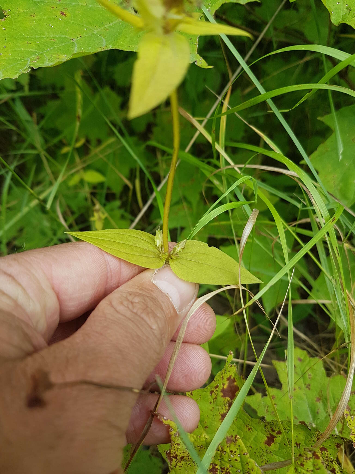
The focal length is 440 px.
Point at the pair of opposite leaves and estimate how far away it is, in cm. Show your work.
Position in the image: (180, 260)
Endpoints: (69, 233), (259, 280)
Size in the image = √((259 − 69)² + (280 − 233)²) = 196 px
True size ≈ 7.5 cm
Distance from the camera = focal length × true size ÷ size in the image = 440 × 7.5 ÷ 196 = 16.8 cm
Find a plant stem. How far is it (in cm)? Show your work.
Position in the image: (171, 168)
Endpoints: (164, 251), (175, 90)
Size in the image = √((175 − 164)² + (251 − 90)²) = 161 px
True size ≈ 5.2 cm
Distance from the camera = focal length × true size ÷ size in the image = 440 × 5.2 ÷ 161 = 14.2 cm
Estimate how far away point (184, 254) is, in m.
0.171
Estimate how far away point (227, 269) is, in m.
0.163
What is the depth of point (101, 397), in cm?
13.4
